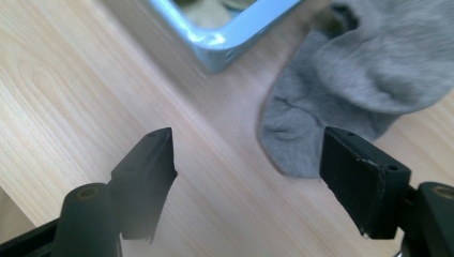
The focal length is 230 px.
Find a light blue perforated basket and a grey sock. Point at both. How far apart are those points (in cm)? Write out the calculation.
Light blue perforated basket: at (217, 45), depth ≈ 9.3 cm
Grey sock: at (357, 79), depth ≈ 16.1 cm
Difference in the image plane ≈ 9.4 cm
Depth difference = 16.1 − 9.3 = 6.8 cm
Straight-line distance = √(difference in the image plane² + depth difference²) = √(9.4² + 6.8²) = 11.6 cm
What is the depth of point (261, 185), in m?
0.174
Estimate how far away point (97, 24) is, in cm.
17.7
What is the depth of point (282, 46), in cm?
17.8
